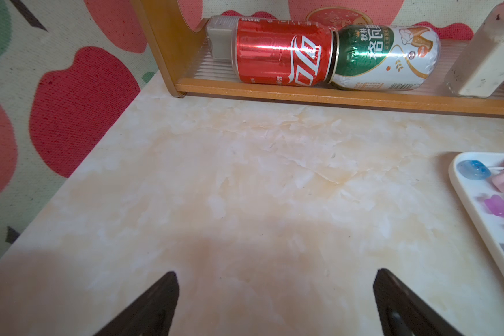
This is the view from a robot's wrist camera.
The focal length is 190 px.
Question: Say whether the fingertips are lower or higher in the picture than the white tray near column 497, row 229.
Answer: Lower.

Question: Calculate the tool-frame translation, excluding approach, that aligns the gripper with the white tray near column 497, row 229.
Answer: Right 19.4 centimeters, down 3.0 centimeters.

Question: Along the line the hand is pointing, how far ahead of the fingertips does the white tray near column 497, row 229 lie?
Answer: 6.5 centimeters.

